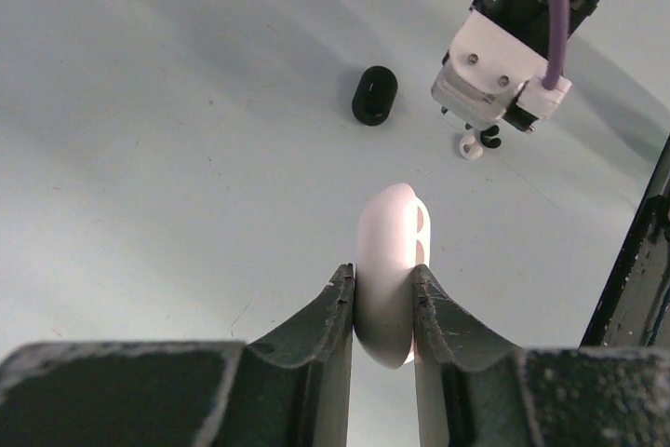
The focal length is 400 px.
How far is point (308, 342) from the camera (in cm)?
8.0
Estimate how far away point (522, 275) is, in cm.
43.3
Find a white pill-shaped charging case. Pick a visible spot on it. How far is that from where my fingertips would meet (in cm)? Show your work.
Where the fingertips would meet: pixel (386, 275), depth: about 14.9 cm
White pill-shaped charging case: pixel (395, 225), depth: about 13.7 cm
Ahead = object depth - fingertip depth = 13.7 - 14.9 = -1.2 cm
Right of the fingertips: about 0.3 cm
Down from the fingertips: about -1.8 cm
Total distance = sqrt(ahead^2 + right^2 + down^2) = sqrt((-1.2)^2 + 0.3^2 + (-1.8)^2) = 2.2 cm
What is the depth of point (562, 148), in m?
0.485
